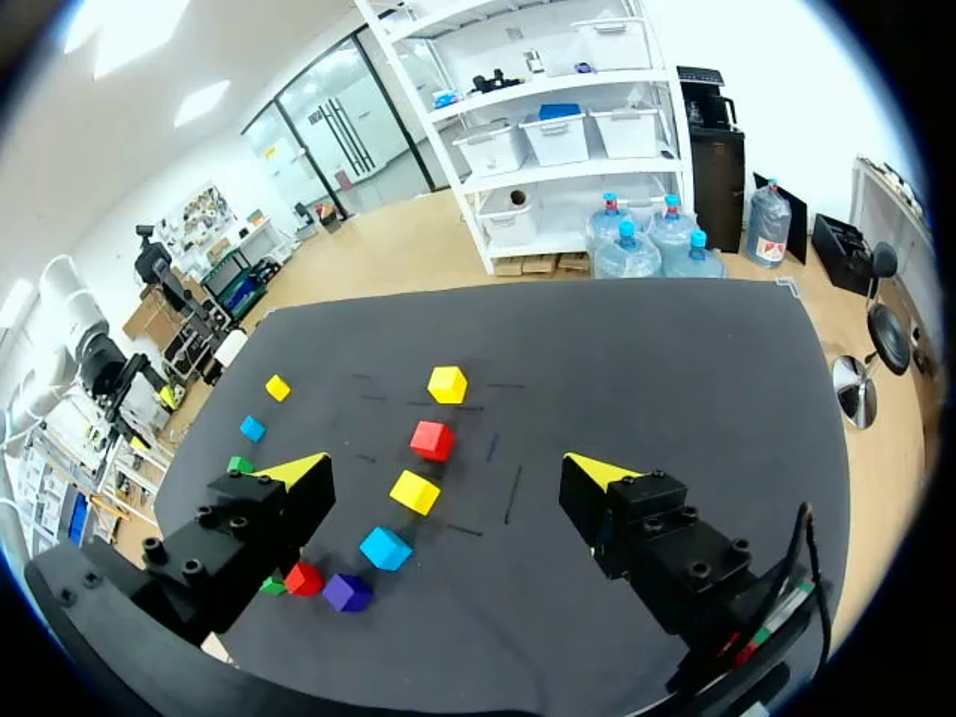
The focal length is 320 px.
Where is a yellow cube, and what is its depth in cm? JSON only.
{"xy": [413, 492], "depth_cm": 26.6}
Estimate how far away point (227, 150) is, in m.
3.255
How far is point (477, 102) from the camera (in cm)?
109.4
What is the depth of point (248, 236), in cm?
378.4
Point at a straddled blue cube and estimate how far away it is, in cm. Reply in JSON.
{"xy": [383, 545], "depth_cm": 23.5}
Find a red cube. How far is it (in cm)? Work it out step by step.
Location: (433, 439)
Endpoints: (415, 433), (451, 448)
Size in pixels = √((451 - 415)² + (448 - 433)²) = 39 px
Actual size ≈ 3.9 cm
Distance = focal length × actual size / size in pixels = 320 × 3.9 / 39 = 32.0 cm
